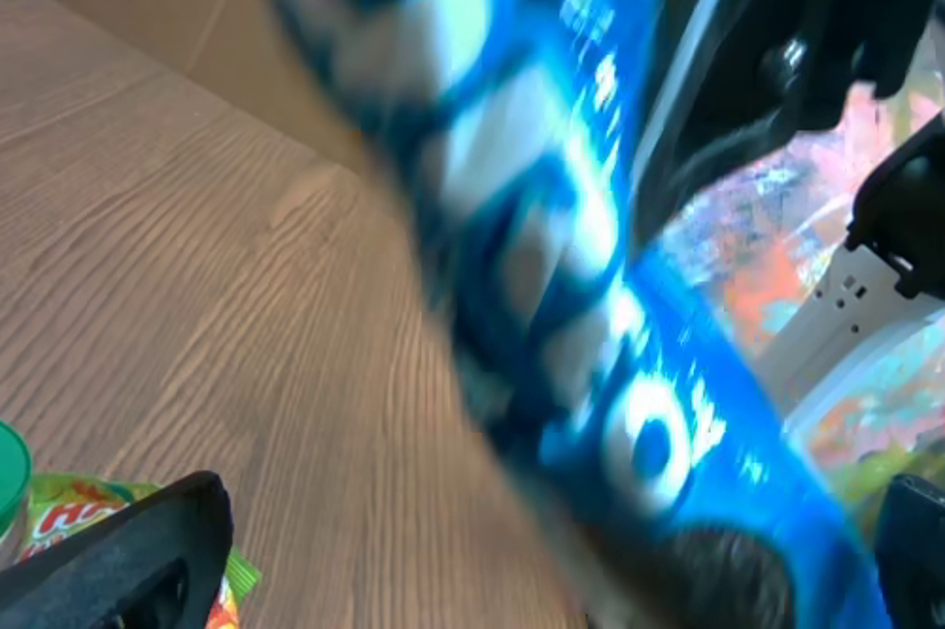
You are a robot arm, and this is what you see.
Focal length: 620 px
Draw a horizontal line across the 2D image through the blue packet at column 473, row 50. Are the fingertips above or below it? below
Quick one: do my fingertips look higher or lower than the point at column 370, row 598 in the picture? higher
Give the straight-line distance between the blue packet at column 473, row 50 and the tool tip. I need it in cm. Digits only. 6.9
